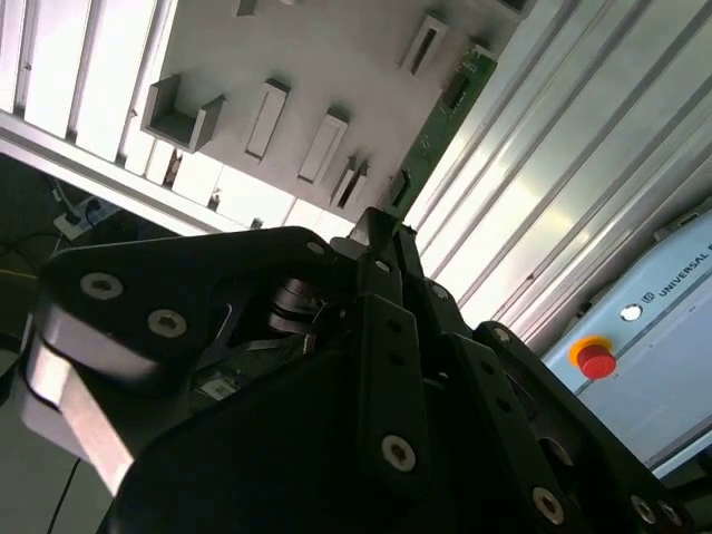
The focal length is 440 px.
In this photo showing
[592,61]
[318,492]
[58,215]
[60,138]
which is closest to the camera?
[318,492]

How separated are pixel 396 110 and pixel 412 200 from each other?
0.18 meters

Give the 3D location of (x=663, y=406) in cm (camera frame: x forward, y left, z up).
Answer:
(43.6, -30.6, -13.9)

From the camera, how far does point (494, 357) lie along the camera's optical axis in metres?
0.10

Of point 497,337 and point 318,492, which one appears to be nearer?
point 318,492

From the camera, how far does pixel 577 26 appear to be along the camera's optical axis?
296 mm

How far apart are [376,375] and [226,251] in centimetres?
4.3

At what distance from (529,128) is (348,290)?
276 millimetres

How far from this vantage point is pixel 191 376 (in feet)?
0.24

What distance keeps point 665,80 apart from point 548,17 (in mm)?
100

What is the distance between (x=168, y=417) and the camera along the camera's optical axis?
0.07m

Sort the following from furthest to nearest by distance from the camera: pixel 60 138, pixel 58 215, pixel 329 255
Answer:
1. pixel 58 215
2. pixel 60 138
3. pixel 329 255

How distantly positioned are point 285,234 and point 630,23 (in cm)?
31.4

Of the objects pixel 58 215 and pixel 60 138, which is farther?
pixel 58 215

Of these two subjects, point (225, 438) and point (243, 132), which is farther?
point (243, 132)

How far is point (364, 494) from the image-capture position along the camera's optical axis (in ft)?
0.20

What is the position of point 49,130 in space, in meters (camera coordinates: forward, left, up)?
(0.343, 0.241, 0.107)

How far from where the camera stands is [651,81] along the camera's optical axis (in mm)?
312

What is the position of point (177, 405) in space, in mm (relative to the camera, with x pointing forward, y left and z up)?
(71, 29, -22)

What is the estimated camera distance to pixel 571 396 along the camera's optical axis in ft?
0.35

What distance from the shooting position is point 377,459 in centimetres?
6.1

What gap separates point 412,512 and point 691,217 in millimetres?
388

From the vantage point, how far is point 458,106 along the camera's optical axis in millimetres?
156
